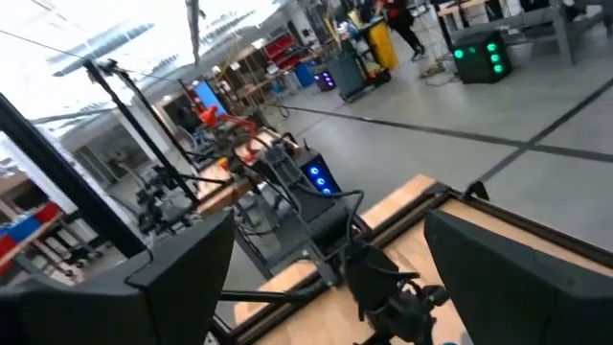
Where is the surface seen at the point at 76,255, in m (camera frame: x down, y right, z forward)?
(1.248, -3.356, 4.512)

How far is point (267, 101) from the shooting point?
5.649 metres

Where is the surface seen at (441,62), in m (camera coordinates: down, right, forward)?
(-1.513, 1.913, 4.354)

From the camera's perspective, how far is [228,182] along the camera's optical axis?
81.73 inches

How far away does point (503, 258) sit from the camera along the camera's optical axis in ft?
0.232

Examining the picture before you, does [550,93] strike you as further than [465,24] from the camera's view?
No

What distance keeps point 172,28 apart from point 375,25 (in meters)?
3.147

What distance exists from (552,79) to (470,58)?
840 mm

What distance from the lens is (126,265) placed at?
6.6cm

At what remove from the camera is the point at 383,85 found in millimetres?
5289

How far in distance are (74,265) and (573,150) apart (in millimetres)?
5840

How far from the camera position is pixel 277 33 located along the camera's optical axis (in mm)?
5245

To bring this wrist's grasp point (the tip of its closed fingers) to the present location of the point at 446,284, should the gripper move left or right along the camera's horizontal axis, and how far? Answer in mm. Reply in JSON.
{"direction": "right", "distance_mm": 33}

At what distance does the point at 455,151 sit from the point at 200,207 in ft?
6.819

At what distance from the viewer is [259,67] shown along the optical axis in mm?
5348

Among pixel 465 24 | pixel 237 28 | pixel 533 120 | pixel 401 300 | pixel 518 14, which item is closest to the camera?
pixel 401 300

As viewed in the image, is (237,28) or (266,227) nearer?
(266,227)

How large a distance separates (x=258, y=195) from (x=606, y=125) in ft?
9.465

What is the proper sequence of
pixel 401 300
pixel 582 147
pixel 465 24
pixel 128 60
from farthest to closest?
pixel 128 60 > pixel 465 24 > pixel 582 147 > pixel 401 300

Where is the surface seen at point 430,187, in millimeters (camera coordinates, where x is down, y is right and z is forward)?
(51, 373, 923)

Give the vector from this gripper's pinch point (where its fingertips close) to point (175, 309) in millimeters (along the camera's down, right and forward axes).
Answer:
(12, -39, -41)

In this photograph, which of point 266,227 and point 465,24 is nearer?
point 266,227

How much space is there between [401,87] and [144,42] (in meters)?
3.869

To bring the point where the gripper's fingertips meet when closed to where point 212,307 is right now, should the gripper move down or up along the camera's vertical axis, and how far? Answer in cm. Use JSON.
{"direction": "down", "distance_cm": 2.1}

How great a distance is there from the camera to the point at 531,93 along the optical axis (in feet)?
9.138

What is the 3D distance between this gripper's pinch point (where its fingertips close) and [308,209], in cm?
39.4

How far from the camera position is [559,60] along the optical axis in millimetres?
2987
